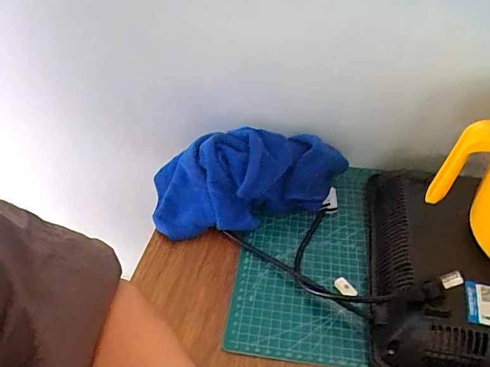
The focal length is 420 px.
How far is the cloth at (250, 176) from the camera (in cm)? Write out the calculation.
Edges: (157, 196), (348, 161)
Real size: about 24.0 cm
Size in pixels = sqrt((348 - 157)^2 + (196 - 161)^2) = 194 px
Distance from the camera = focal length * real size / size in pixels = 420 * 24.0 / 194 = 52.0 cm
